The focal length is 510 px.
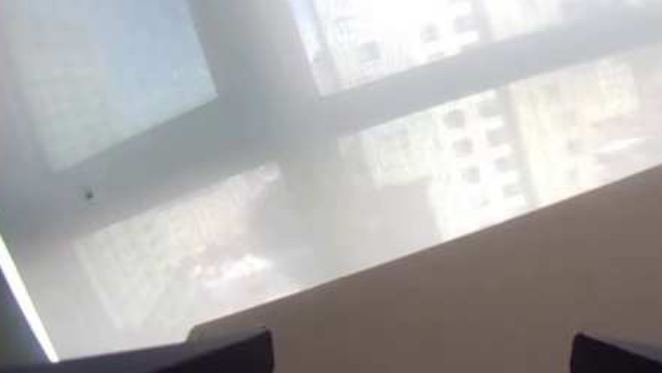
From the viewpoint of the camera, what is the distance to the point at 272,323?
53.0 centimetres

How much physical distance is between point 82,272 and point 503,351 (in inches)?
26.71

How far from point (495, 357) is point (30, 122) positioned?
0.737 meters

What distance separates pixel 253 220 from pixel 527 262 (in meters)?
0.407

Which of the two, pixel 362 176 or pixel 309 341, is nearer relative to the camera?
pixel 309 341

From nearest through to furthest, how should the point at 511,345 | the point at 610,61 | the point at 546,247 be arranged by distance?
1. the point at 511,345
2. the point at 546,247
3. the point at 610,61

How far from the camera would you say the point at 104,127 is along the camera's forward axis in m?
0.704

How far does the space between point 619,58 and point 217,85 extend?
22.67 inches

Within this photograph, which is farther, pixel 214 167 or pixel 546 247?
pixel 214 167

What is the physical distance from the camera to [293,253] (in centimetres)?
73.4

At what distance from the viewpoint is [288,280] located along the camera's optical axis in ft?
2.437

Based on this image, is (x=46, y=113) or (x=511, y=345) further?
(x=46, y=113)

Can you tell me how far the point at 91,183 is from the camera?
72.4 centimetres

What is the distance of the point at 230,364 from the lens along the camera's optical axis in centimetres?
8.9

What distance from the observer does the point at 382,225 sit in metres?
0.718

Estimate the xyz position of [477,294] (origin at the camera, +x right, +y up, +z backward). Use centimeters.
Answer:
(12.5, -9.4, -42.3)

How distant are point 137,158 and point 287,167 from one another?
224 millimetres

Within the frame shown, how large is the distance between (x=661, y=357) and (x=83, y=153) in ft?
2.561

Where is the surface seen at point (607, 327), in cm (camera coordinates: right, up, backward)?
(18.7, -9.7, -30.4)

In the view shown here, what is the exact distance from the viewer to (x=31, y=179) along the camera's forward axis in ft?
2.382

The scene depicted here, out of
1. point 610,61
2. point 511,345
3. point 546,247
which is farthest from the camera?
point 610,61

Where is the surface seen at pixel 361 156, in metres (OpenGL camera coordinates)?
(0.041, 0.041, -0.699)

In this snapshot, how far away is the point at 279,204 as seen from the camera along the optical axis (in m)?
0.718
